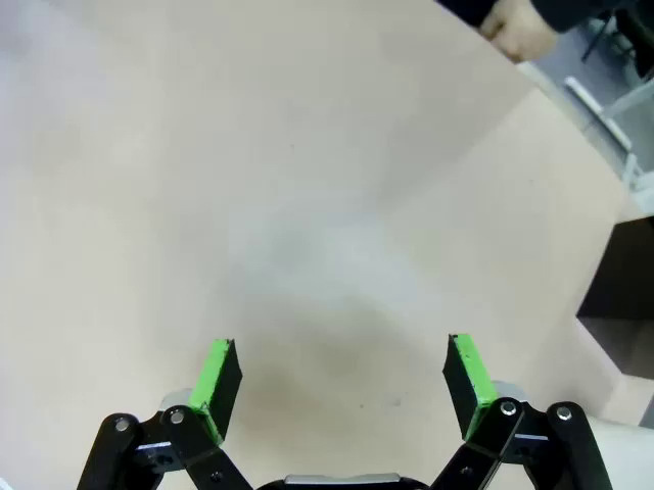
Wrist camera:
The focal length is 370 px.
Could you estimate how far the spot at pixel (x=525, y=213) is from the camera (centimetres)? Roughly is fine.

In camera coordinates, the spot at pixel (x=525, y=213) has a depth of 28 centimetres.

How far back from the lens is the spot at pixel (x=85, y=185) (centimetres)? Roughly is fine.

The spot at pixel (x=85, y=185) appears at a camera distance of 23 centimetres.

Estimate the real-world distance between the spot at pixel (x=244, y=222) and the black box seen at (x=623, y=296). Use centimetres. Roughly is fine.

The direct distance between the spot at pixel (x=244, y=222) and the black box seen at (x=623, y=296) works out to 31 centimetres.

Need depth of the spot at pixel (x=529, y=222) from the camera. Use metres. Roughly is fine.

The camera is separated from the spot at pixel (x=529, y=222) by 0.28 metres.

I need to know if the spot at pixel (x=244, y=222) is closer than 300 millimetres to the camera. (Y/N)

Y

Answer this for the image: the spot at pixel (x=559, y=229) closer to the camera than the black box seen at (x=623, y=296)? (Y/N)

N

